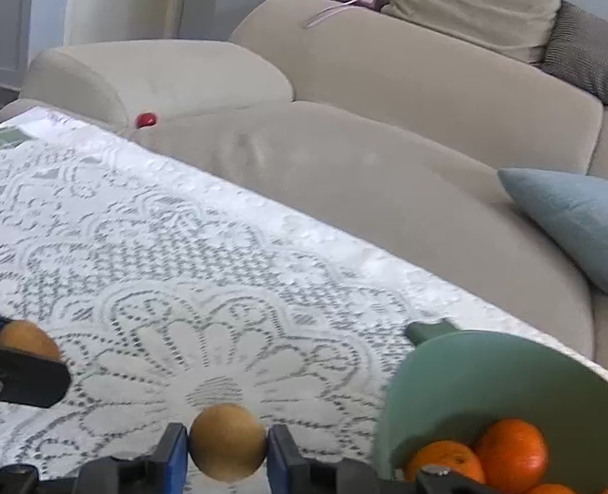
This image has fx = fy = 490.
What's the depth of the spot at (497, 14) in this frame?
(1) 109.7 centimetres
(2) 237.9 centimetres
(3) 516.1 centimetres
1
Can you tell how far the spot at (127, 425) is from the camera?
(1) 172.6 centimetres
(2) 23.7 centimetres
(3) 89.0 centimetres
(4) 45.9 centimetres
2
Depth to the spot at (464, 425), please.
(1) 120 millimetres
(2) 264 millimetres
2
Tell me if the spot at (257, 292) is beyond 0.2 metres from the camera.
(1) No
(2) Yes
2
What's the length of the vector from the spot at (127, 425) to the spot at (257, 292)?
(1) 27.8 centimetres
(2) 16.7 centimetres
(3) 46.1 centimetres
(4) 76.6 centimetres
2
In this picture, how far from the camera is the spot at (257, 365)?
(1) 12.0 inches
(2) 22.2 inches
1
